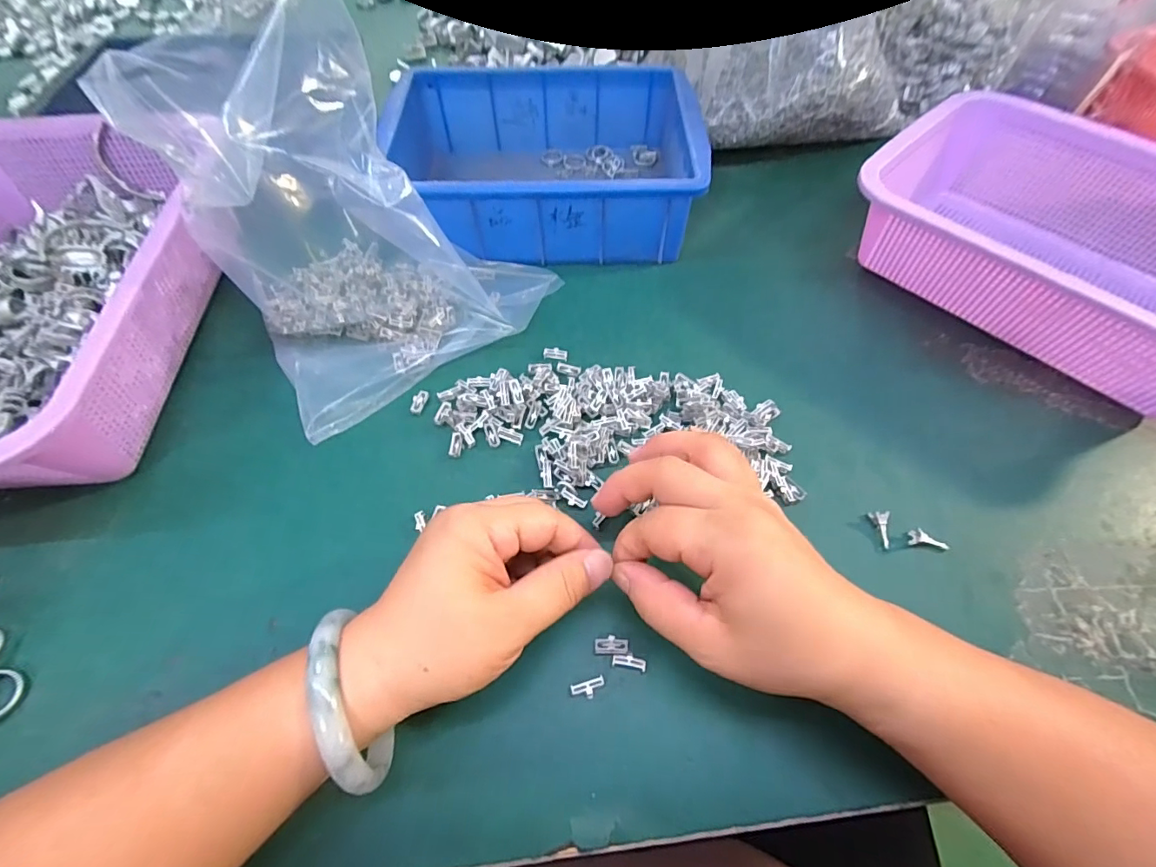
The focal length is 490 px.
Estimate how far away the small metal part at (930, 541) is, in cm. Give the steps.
Edge pixels: (907, 540), (949, 546)
Physical span ≈ 2.4 cm
Apparent span = sqrt((949 - 907)^2 + (546 - 540)^2) = 42 px
Depth = focal length * physical span / apparent span = 490 * 2.4 / 42 = 28.0 cm
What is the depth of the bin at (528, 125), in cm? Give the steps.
Edge pixels: (382, 150), (711, 146)
Physical span ≈ 27.2 cm
Apparent span = sqrt((711 - 382)^2 + (150 - 146)^2) = 329 px
Depth = focal length * physical span / apparent span = 490 * 27.2 / 329 = 40.5 cm
